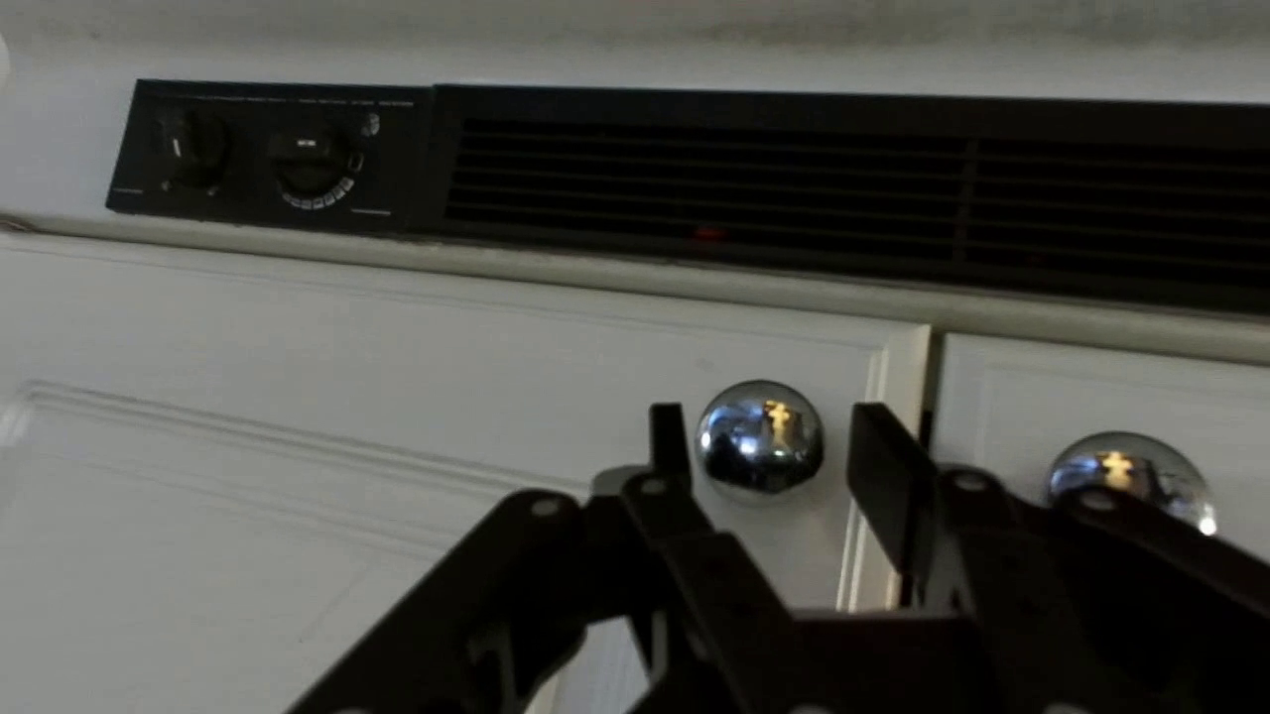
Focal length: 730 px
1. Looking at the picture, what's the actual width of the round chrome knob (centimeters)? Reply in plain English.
In reality, the round chrome knob is 3.1 cm wide.
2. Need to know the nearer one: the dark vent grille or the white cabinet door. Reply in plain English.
For the dark vent grille versus the white cabinet door, closer to the camera is the dark vent grille.
